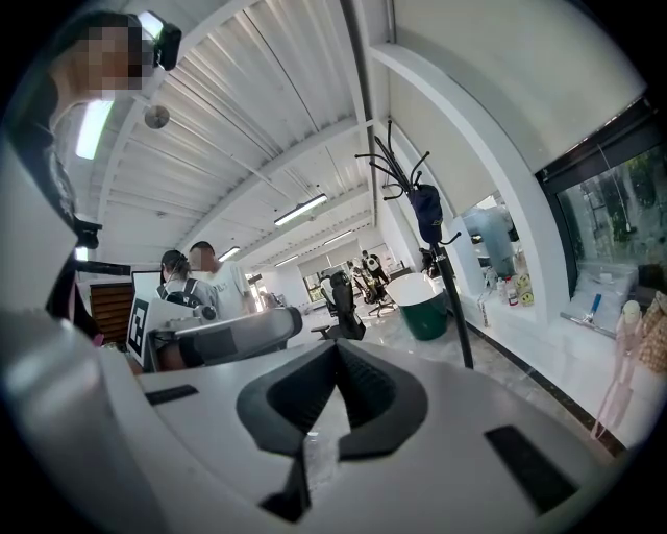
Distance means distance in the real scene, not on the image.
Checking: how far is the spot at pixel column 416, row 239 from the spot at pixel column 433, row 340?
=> Approx. 205 centimeters
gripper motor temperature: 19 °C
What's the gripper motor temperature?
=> The gripper motor temperature is 19 °C.
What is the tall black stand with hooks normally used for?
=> Hanging coats, hats and bags
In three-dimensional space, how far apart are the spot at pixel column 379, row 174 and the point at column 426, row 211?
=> Approx. 271 centimeters
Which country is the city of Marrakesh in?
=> Morocco
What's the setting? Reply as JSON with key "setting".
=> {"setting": "large indoor room with a white ribbed ceiling"}
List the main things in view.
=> Gripper, people, coat rack, office chair, green tub, window, ceiling lights
